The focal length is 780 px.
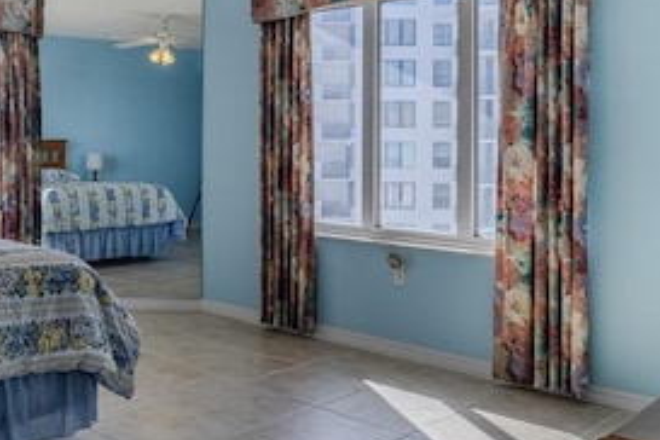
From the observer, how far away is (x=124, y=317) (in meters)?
3.08

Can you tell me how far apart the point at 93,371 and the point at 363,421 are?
49.9 inches

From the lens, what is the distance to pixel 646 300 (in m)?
3.93

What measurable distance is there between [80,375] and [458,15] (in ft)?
9.26

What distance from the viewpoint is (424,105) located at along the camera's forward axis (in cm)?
466

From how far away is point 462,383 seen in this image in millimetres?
4248

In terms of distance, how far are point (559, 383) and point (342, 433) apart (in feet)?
4.04

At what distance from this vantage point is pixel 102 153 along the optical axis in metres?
8.55

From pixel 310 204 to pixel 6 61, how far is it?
7.69 ft

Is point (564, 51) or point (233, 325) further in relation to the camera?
point (233, 325)

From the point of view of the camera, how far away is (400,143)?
189 inches

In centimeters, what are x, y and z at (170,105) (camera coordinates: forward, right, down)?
(842, -176, -127)

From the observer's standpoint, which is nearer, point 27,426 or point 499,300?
point 27,426

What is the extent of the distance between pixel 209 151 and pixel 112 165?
3.32m

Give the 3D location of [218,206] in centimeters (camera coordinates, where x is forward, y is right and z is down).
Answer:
(559, -81, -10)

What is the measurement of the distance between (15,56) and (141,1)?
61.3 inches

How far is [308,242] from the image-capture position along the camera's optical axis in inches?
196

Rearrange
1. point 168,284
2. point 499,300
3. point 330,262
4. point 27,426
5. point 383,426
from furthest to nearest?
point 168,284, point 330,262, point 499,300, point 383,426, point 27,426

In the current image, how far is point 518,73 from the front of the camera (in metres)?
4.07

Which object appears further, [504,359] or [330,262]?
[330,262]

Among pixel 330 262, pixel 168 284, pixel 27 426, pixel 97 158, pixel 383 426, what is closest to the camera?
pixel 27 426

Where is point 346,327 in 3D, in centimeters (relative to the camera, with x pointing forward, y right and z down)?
(494, 7, 65)

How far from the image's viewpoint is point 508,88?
13.5 feet
